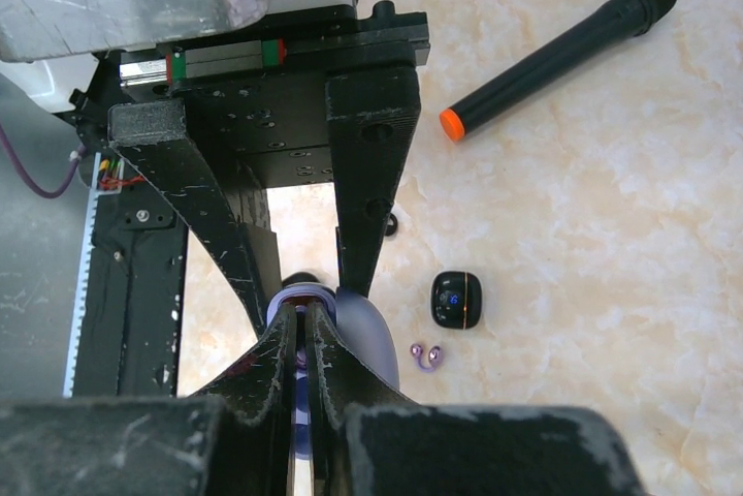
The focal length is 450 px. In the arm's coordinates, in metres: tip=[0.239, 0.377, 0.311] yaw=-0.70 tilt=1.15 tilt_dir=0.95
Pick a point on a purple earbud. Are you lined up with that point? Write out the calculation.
Purple earbud: at (435, 353)
Spot straight below the gripper: (360, 353)
Gap right in the picture ≈ 0.070 m
Gap up in the picture ≈ -0.001 m
Picture right, in the arm's axes = (cos(yaw), sin(yaw)) = (cos(-0.70), sin(-0.70)) = (0.765, -0.644)
Picture up, in the arm's axes = (-sin(yaw), cos(yaw)) = (0.644, 0.765)
Move = gap right × picture right + gap up × picture up = 0.070 × (0.765, -0.644) + (-0.001) × (0.644, 0.765) = (0.053, -0.046) m
Goal = tip + move = (0.239, 0.377) + (0.053, -0.046) = (0.292, 0.331) m
Distance to move = √(0.053² + (-0.046)²) = 0.070 m
Lined up (within 0.02 m)? 0.070 ≥ 0.02, so no
